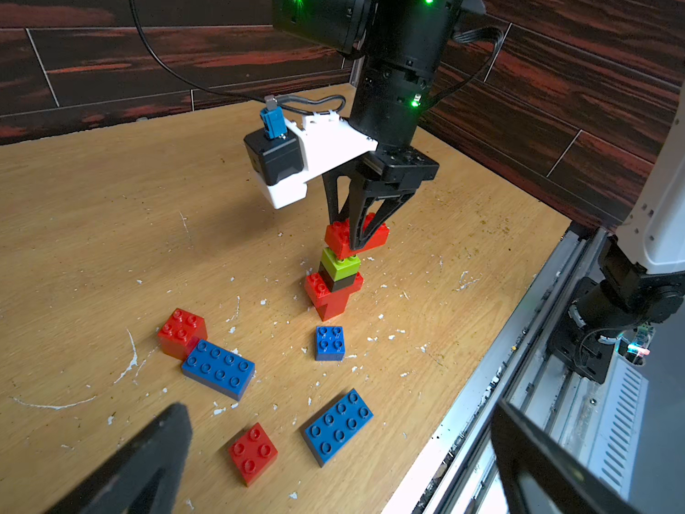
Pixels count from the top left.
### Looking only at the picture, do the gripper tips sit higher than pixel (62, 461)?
Yes.

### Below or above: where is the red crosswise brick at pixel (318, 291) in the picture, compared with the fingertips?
Above.

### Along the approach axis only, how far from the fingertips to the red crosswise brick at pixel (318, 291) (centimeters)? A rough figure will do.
22 centimeters.

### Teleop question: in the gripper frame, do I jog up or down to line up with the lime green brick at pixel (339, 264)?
Down.

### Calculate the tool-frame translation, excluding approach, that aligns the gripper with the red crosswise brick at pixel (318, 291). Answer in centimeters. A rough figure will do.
2 centimeters left, 11 centimeters down.

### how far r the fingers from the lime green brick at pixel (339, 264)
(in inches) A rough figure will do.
9 inches.

